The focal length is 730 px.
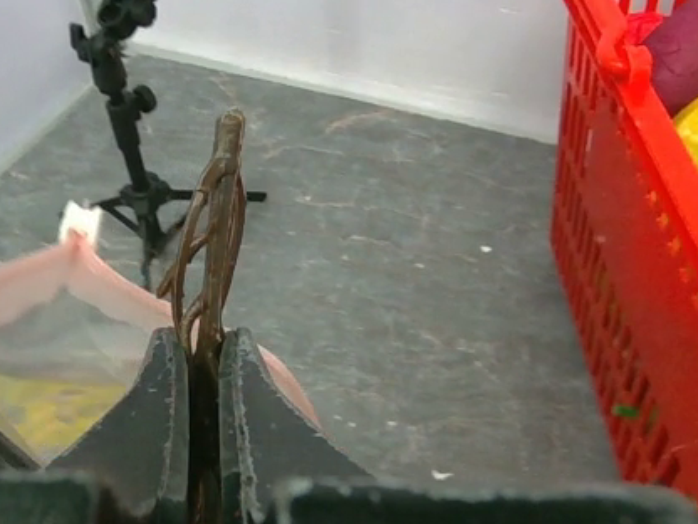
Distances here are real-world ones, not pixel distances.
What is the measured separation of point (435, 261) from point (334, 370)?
0.429 feet

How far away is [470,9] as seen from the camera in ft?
2.204

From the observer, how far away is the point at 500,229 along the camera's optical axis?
621 millimetres

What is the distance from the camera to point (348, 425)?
1.624 ft

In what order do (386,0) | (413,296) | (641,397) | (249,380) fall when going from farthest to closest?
(386,0), (413,296), (641,397), (249,380)

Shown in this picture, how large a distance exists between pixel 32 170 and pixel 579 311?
0.510 meters

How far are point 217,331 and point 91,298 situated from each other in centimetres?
6.0

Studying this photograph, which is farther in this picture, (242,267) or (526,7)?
(526,7)

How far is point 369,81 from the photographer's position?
75.7cm

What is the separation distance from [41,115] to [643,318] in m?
0.626

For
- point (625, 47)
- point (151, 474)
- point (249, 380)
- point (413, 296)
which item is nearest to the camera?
point (151, 474)

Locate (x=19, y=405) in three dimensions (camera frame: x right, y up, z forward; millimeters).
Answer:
(-71, -31, 148)

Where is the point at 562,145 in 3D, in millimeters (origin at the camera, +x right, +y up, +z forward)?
(139, 78, 518)

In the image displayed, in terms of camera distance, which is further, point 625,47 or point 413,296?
point 413,296

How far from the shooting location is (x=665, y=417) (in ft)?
1.224

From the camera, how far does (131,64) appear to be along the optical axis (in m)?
0.809

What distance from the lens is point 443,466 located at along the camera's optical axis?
47.8 centimetres

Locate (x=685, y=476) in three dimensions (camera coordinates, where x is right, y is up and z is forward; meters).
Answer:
(0.148, -0.096, 0.356)

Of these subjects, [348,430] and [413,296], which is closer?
[348,430]

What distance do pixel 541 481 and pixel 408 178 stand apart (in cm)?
29.1

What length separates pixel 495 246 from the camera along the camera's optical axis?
23.91 inches

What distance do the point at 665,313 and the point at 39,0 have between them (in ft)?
2.290

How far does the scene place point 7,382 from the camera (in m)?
0.147
